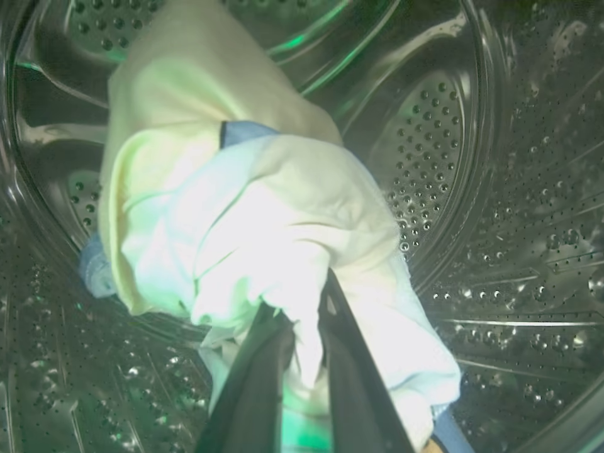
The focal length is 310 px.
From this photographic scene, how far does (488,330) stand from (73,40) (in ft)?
1.580

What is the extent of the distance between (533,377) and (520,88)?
0.269m

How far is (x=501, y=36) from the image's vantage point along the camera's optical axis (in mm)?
294

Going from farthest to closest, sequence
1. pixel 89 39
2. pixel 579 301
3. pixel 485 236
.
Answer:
pixel 485 236 > pixel 89 39 > pixel 579 301

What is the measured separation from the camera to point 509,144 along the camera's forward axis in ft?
1.029

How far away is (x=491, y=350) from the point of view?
0.288m

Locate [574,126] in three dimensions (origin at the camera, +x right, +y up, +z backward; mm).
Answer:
(230, 85, -248)

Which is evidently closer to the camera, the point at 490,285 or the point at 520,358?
the point at 520,358

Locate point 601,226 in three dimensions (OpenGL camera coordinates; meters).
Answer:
(0.236, 0.001, -0.228)

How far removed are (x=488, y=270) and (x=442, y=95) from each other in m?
0.201

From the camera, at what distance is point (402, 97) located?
340 millimetres

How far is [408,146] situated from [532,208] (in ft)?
0.464

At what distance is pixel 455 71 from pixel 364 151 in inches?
5.02

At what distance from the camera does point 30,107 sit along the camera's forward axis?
0.944 ft

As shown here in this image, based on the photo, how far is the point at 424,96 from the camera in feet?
1.118

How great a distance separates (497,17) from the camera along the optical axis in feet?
0.947

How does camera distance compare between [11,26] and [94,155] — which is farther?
[94,155]

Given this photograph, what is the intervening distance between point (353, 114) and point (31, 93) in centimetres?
30.6

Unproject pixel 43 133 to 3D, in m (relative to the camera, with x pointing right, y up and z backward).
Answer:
(-0.247, 0.089, -0.298)

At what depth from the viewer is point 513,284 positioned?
0.980 feet

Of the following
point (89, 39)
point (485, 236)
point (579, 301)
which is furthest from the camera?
point (485, 236)

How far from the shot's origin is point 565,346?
0.234 meters
